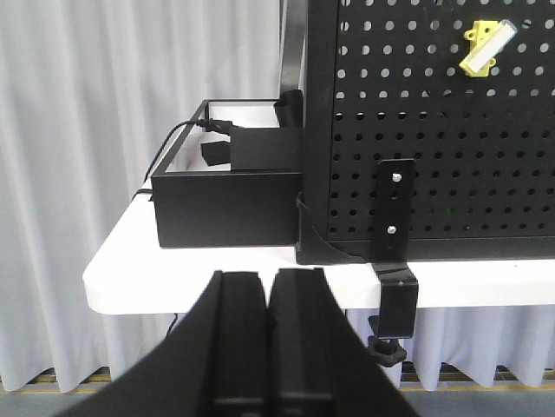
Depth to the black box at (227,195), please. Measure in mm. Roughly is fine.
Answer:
About 377 millimeters from the camera.
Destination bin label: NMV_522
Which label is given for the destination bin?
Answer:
NMV_522
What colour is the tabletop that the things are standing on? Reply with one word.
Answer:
White
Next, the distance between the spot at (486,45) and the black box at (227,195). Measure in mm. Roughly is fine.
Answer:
About 227 millimeters apart.
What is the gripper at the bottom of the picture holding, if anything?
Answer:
Nothing that can be seen
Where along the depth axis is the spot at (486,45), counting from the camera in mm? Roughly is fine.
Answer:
Its depth is about 290 millimeters.
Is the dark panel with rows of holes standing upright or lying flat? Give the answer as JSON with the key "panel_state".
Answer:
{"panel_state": "upright"}
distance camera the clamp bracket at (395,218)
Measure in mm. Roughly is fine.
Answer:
The clamp bracket at (395,218) sits about 349 millimeters away.
